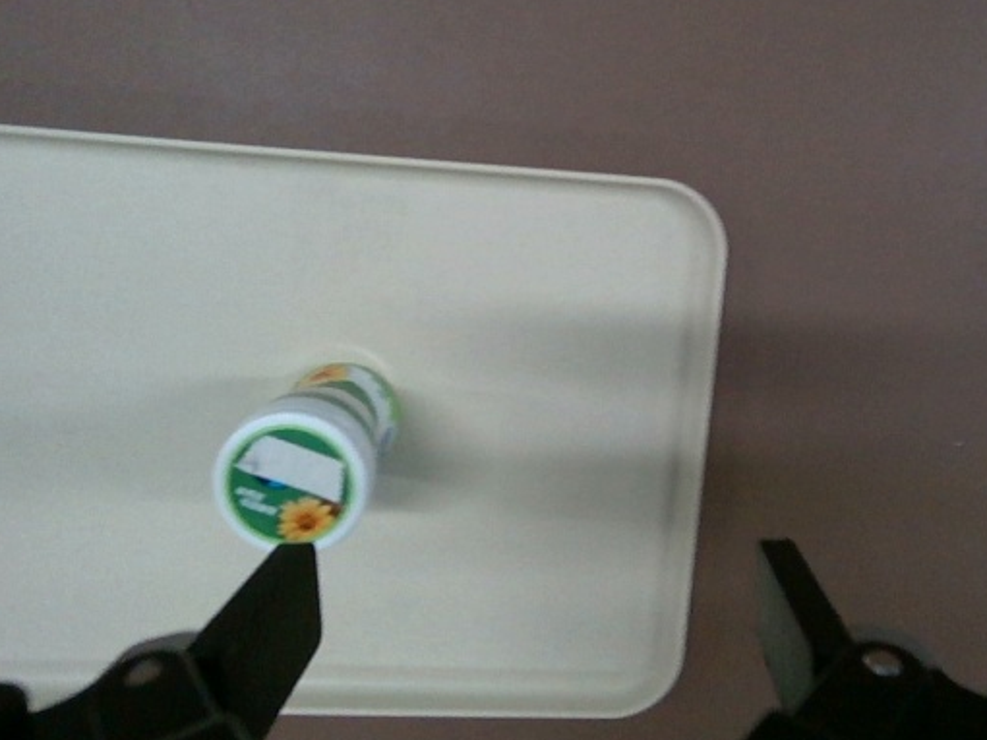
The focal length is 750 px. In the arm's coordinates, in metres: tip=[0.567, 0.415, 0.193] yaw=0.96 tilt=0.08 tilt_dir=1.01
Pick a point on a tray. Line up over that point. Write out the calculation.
Tray: at (542, 310)
Spot straight below the gripper: (533, 350)
Gap right in the picture ≈ 0.005 m
Gap up in the picture ≈ 0.019 m
Picture right, in the arm's axes = (cos(yaw), sin(yaw)) = (cos(0.96), sin(0.96)) = (0.574, 0.819)
Picture up, in the arm's axes = (-sin(yaw), cos(yaw)) = (-0.819, 0.574)
Move = gap right × picture right + gap up × picture up = 0.005 × (0.574, 0.819) + 0.019 × (-0.819, 0.574) = (-0.013, 0.015) m
Goal = tip + move = (0.567, 0.415) + (-0.013, 0.015) = (0.554, 0.430) m
Distance to move = √((-0.013)² + 0.015²) = 0.01985 m
Lined up to begin with (within 0.02 m)? 0.01985 < 0.02, so yes
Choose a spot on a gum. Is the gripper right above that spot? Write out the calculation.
Gum: at (293, 485)
Spot straight below the gripper: (533, 350)
Gap right in the picture ≈ -0.085 m
Gap up in the picture ≈ -0.024 m
Picture right, in the arm's axes = (cos(yaw), sin(yaw)) = (cos(0.96), sin(0.96)) = (0.574, 0.819)
Picture up, in the arm's axes = (-sin(yaw), cos(yaw)) = (-0.819, 0.574)
Move = gap right × picture right + gap up × picture up = -0.085 × (0.574, 0.819) + (-0.024) × (-0.819, 0.574) = (-0.029, -0.083) m
Goal = tip + move = (0.567, 0.415) + (-0.029, -0.083) = (0.538, 0.332) m
Distance to move = √((-0.029)² + (-0.083)²) = 0.088 m
Lined up (within 0.02 m)? 0.088 ≥ 0.02, so no
